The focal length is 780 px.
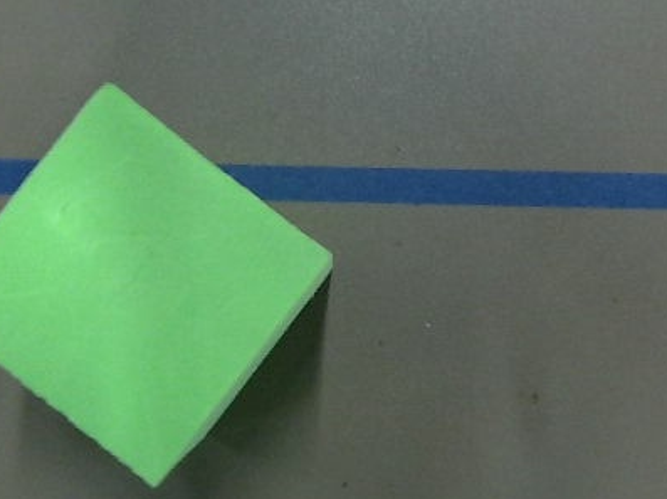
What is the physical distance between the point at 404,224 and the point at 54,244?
0.321 feet

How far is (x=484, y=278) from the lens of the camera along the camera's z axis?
0.220m

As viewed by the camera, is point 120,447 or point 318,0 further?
point 318,0

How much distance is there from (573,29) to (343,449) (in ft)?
0.449

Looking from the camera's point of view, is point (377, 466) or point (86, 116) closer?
point (86, 116)

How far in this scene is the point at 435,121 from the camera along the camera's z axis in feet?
0.732

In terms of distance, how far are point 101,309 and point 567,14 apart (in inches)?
6.01

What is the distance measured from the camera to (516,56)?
0.733 feet

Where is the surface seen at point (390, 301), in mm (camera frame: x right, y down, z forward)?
(16, 15, 221)

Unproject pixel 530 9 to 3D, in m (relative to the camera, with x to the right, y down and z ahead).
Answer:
(0.056, -0.068, 0.224)

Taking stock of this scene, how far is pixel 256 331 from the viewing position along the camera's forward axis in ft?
0.530

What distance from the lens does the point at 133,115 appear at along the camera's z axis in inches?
6.47

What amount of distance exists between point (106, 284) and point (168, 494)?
85 mm

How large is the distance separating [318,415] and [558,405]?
0.069 meters

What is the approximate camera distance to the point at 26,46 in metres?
0.227

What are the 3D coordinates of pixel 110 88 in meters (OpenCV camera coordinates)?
(-0.047, -0.034, 0.165)

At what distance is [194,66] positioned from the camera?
225 mm

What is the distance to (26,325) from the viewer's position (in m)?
0.162

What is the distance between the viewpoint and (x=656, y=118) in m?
0.221

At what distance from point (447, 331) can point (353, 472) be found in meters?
0.048

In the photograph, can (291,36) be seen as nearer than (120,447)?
No
